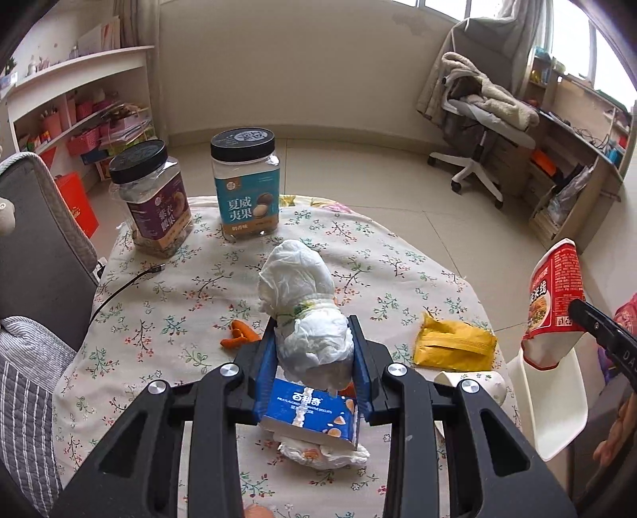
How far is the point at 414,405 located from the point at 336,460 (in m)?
0.178

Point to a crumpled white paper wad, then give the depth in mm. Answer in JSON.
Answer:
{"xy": [303, 287], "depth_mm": 110}

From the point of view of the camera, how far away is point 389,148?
1466 mm

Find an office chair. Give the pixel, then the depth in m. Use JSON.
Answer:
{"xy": [478, 120], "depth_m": 0.848}

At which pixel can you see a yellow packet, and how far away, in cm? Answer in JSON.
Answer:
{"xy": [454, 347], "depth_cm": 26.2}

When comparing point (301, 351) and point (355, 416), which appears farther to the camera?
point (355, 416)

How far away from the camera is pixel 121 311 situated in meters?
0.265

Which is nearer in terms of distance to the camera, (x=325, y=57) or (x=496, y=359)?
(x=496, y=359)

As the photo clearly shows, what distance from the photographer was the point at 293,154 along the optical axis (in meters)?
1.244

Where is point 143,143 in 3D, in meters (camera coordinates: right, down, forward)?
(-0.254, -0.179, 0.267)

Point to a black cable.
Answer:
(131, 283)

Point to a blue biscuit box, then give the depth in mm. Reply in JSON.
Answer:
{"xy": [315, 411], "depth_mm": 201}

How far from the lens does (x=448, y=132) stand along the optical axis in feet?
4.203

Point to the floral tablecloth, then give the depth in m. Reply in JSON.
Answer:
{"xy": [179, 287], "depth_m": 0.305}

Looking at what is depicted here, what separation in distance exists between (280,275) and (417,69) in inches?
65.53

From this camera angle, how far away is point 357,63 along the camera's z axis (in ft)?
3.474

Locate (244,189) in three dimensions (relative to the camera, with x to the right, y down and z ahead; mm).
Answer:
(-94, -102, 315)

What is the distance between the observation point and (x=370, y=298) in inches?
13.04

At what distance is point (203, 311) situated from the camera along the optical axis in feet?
0.957

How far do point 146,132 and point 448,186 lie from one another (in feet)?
5.758

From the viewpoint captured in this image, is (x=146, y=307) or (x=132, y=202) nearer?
(x=132, y=202)

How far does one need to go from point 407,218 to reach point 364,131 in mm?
812

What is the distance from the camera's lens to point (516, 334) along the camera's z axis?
0.586m
